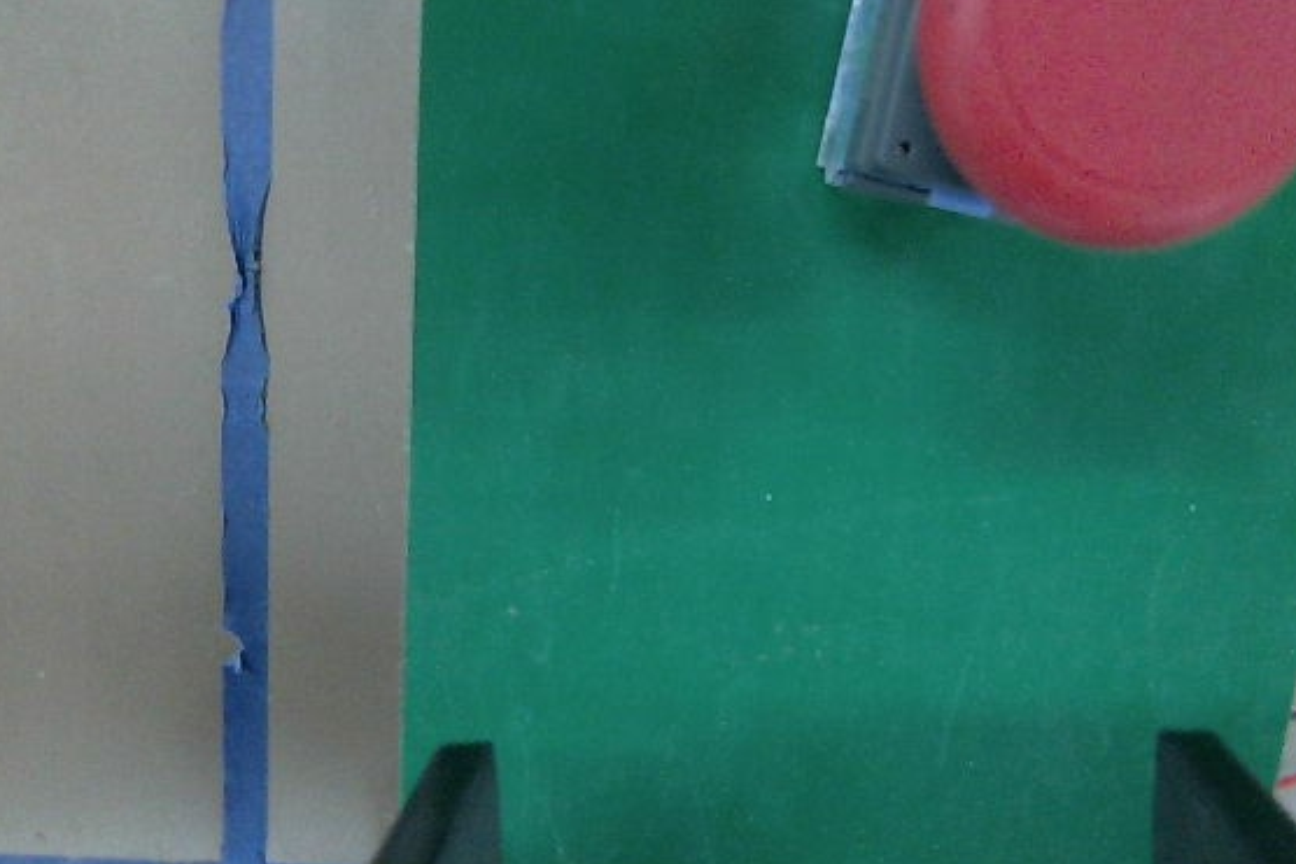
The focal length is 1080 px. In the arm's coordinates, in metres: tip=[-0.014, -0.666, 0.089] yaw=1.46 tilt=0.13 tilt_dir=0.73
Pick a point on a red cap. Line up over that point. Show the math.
Red cap: at (1131, 24)
Spot straight below the gripper: (801, 705)
Offset right in the picture ≈ 0.027 m
Offset up in the picture ≈ 0.102 m
Picture right, in the arm's axes = (cos(yaw), sin(yaw)) = (cos(1.46), sin(1.46)) = (0.111, 0.994)
Picture up, in the arm's axes = (-sin(yaw), cos(yaw)) = (-0.994, 0.111)
Move = offset right × picture right + offset up × picture up = 0.027 × (0.111, 0.994) + 0.102 × (-0.994, 0.111) = (-0.098, 0.038) m
Goal = tip + move = (-0.014, -0.666) + (-0.098, 0.038) = (-0.112, -0.628) m
Distance to move = √((-0.098)² + 0.038²) = 0.105 m
Lined up before moving (within 0.02 m)? 0.105 ≥ 0.02, so no
